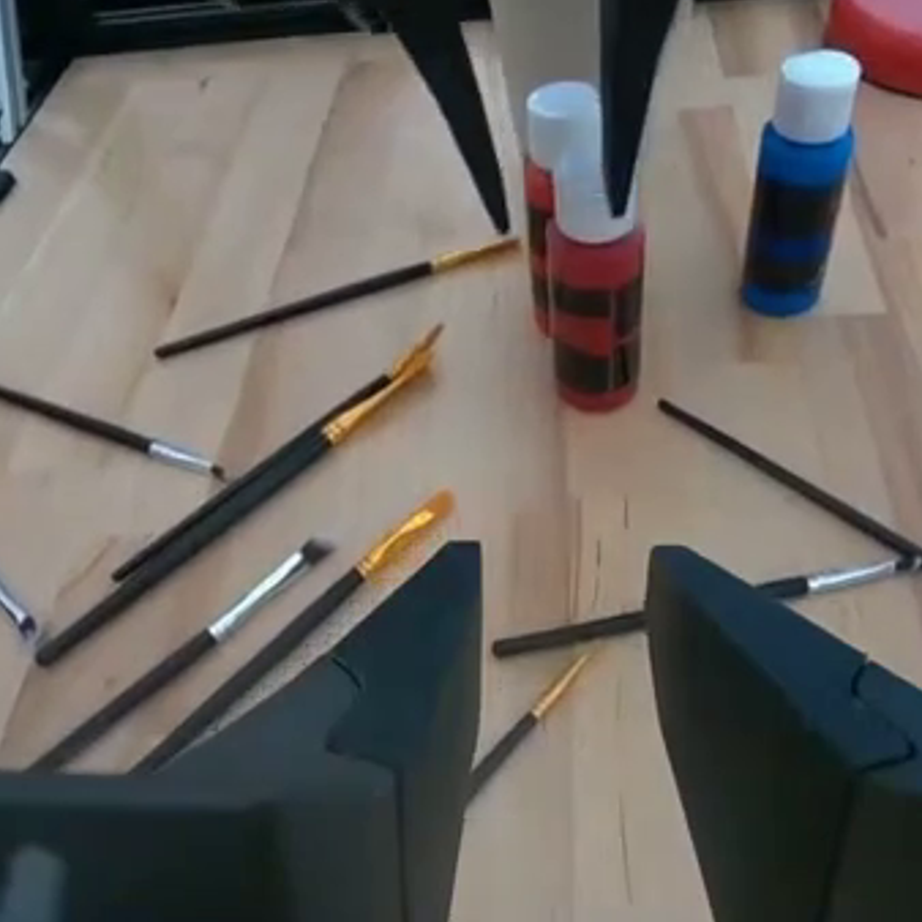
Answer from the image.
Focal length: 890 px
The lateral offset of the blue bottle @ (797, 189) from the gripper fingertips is 0.101 meters right.
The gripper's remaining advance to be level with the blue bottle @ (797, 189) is 0.249 meters.
